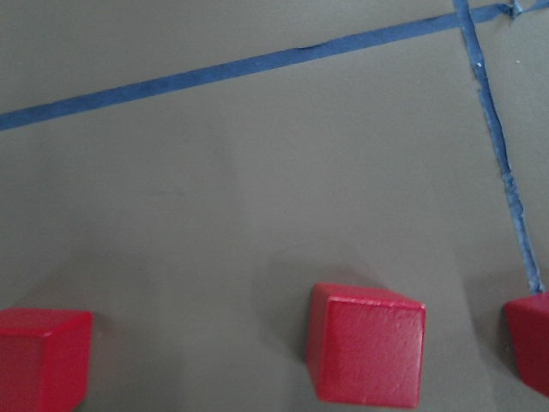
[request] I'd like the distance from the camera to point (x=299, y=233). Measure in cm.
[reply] 24.3
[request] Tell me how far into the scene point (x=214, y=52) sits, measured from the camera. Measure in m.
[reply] 0.248
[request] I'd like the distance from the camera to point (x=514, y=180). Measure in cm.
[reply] 25.1
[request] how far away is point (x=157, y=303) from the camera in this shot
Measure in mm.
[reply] 237
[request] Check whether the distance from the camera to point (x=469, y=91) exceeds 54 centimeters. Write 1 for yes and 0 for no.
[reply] 0
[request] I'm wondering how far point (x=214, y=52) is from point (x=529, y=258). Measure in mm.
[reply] 234
